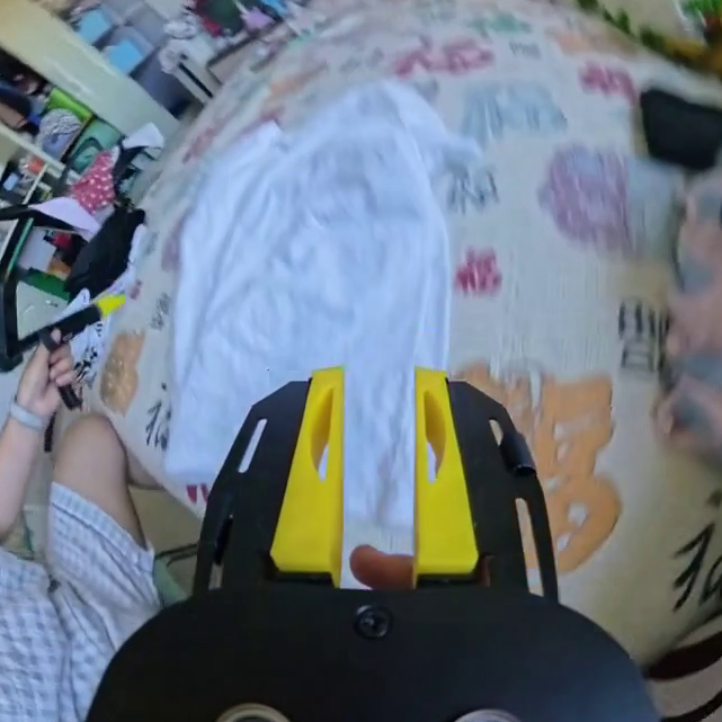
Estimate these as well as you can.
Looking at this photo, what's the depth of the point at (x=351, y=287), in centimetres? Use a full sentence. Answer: From the lens, the point at (x=351, y=287) is about 31.6 cm away.
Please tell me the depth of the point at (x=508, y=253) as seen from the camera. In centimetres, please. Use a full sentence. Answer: In this image, the depth of the point at (x=508, y=253) is roughly 25.6 cm.
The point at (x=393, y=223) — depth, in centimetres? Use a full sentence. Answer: The point at (x=393, y=223) has a depth from the camera of 31.6 cm.
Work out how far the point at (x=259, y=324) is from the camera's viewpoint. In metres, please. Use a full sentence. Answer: The range from the camera to the point at (x=259, y=324) is 0.356 m.
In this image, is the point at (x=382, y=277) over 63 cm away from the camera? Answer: No
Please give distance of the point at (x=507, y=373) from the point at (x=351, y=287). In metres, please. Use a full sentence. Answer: Between the point at (x=507, y=373) and the point at (x=351, y=287), the distance is 0.172 m.
